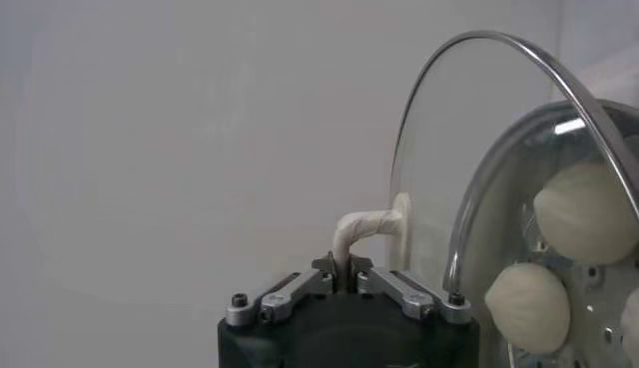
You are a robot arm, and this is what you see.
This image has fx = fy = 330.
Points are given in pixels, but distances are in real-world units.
how far away is pixel (96, 267) from pixel (93, 269)
Answer in a sentence.
The distance is about 0.2 inches.

how far away is pixel (127, 60) from pixel (16, 208)
Answer in a sentence.
The distance is about 11.7 inches.

how far away is pixel (280, 66) from pixel (607, 233)
Answer in a sentence.
The distance is about 19.6 inches.

Can you see whether pixel (607, 233) or pixel (127, 60) is farther from the camera? Answer in a sentence.
The more distant is pixel (127, 60).

What's the depth to pixel (593, 50)? Answer in a sentence.
It's roughly 20.0 inches from the lens.

How far off is pixel (16, 208) from whoever took this picture? Tell me briefly.
Close to 20.6 inches.

Estimate depth: pixel (93, 269). Tell me briefly.
20.1 inches.

Determine whether pixel (96, 267) is positioned at a distance of less than 8 inches from the camera.
no

